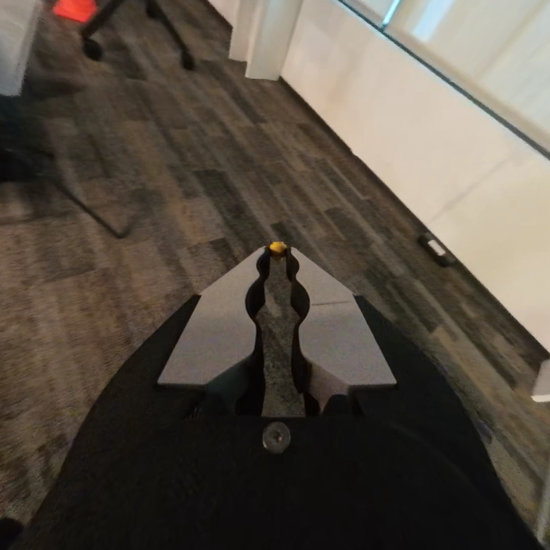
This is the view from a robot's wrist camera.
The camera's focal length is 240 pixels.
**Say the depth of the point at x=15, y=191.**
Approx. 1.01m.

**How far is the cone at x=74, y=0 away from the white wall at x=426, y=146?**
Approx. 2.88m.

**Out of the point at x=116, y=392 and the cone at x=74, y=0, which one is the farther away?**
The cone at x=74, y=0.

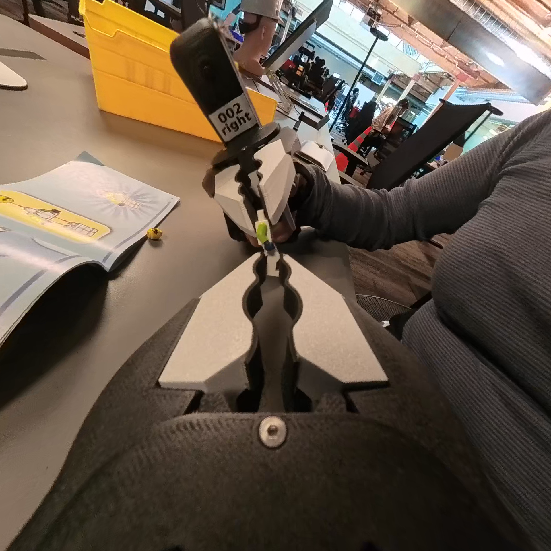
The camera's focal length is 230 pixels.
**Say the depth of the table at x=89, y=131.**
Approx. 0.29m.

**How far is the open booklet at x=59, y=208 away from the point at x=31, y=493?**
Approx. 0.18m.

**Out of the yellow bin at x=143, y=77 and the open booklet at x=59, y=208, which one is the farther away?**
The yellow bin.

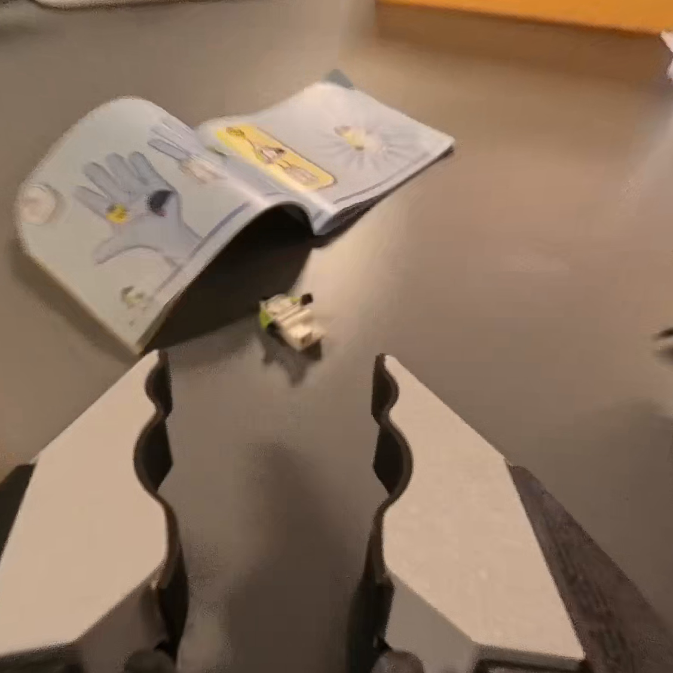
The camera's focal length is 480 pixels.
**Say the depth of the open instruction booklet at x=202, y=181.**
Approx. 0.22m.

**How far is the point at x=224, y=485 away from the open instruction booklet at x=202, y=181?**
Approx. 0.13m.

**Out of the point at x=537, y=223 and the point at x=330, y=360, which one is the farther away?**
The point at x=537, y=223.

